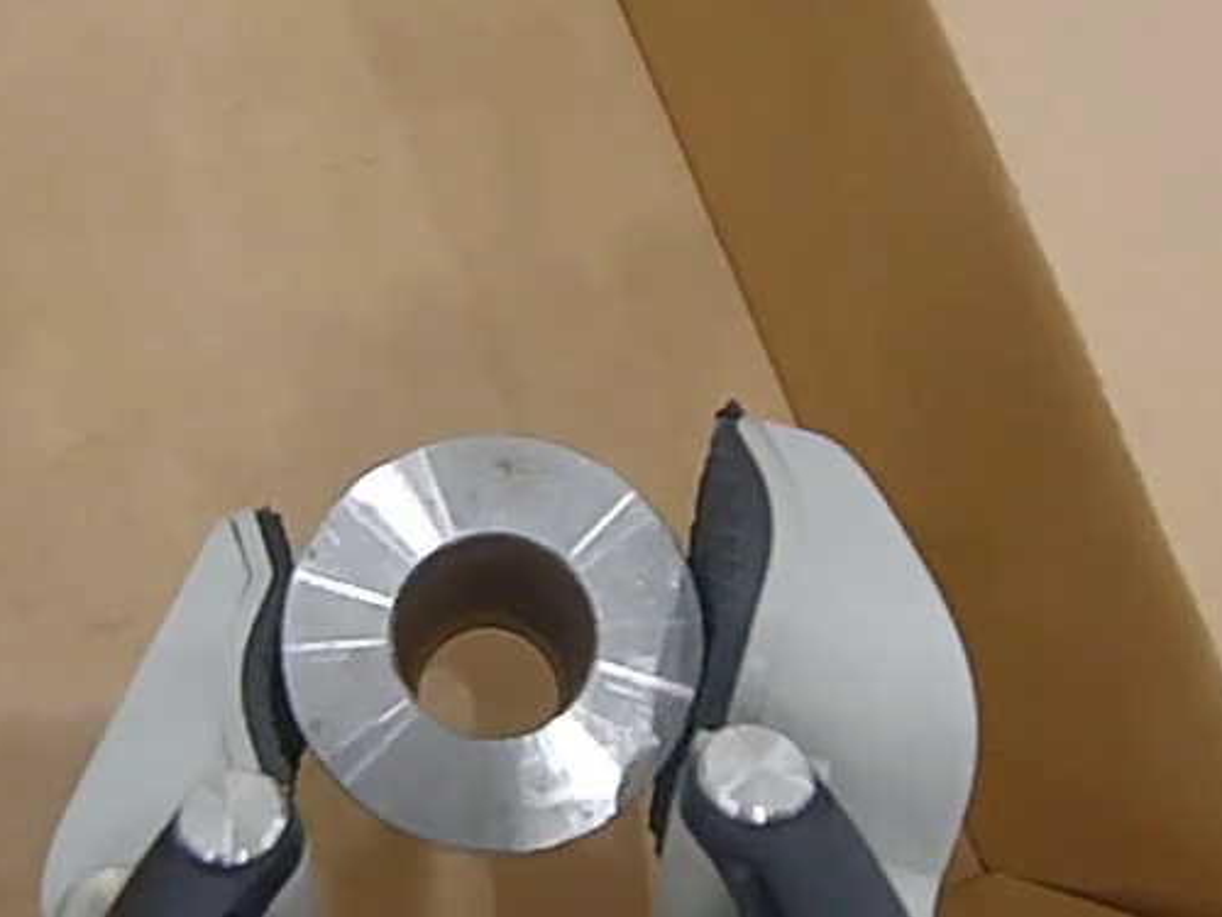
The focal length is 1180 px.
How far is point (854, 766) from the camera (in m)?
0.095
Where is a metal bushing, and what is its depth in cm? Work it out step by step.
Location: (477, 773)
Endpoints: (492, 436), (492, 854)
Size in the image = 854 - 436 = 418 px
Physical size: about 3.9 cm
Depth = focal length * physical size / size in the image = 1180 * 3.9 / 418 = 11.0 cm
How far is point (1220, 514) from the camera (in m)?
0.133
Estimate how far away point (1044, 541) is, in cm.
14.6
